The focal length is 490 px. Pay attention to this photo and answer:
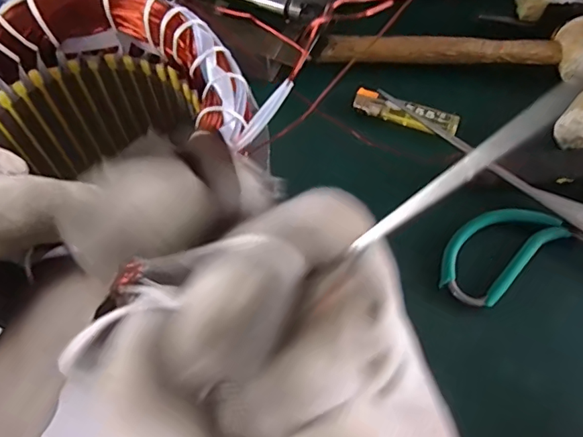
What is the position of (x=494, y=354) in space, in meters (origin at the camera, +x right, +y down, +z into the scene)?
(0.134, 0.090, 0.326)

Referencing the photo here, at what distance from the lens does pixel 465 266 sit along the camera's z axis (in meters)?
0.346

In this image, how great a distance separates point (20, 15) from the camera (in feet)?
0.714

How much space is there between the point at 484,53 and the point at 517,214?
15.0cm

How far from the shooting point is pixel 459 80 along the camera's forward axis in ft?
1.398

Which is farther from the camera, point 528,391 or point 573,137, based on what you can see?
point 573,137

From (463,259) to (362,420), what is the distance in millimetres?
275

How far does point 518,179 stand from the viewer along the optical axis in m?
0.369

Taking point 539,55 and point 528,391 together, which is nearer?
point 528,391

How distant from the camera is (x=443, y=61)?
0.426 metres

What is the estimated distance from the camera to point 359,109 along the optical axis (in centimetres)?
41.2

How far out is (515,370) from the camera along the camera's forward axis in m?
0.321

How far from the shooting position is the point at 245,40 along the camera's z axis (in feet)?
1.416

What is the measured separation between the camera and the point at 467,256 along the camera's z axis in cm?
34.9

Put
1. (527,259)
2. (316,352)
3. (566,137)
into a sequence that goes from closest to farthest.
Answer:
1. (316,352)
2. (527,259)
3. (566,137)

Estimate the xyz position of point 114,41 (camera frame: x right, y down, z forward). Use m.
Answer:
(-0.087, -0.087, 0.242)

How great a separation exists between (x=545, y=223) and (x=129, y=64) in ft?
0.966

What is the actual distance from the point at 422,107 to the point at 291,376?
357 mm

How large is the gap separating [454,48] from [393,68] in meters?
0.053

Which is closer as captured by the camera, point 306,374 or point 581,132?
point 306,374

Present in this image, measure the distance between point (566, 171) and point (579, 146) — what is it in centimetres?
2.3

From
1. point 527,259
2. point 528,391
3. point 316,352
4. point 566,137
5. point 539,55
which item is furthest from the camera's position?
point 539,55

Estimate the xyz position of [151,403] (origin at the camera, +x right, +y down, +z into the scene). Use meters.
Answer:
(-0.027, 0.036, 0.095)
